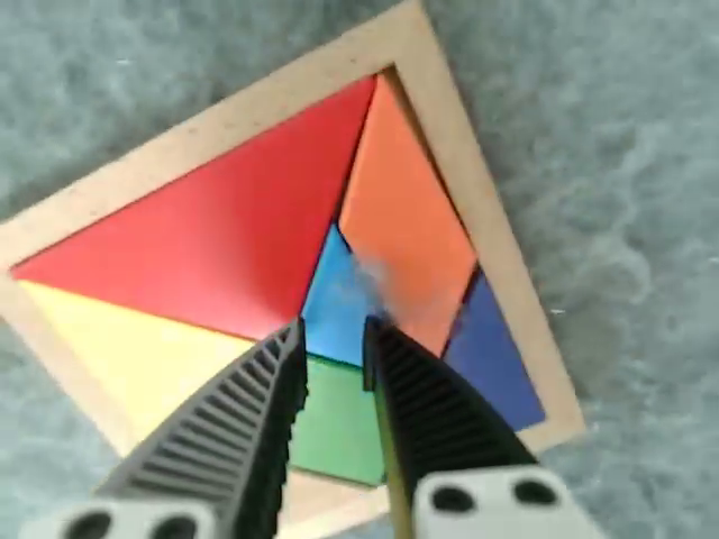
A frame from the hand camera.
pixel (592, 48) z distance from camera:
11 centimeters
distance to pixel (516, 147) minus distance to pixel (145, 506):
5 centimeters
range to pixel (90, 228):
12 centimeters
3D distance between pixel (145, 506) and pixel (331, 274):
6 centimeters
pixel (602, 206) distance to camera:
13 centimeters
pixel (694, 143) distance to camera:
12 centimeters
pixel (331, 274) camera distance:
12 centimeters
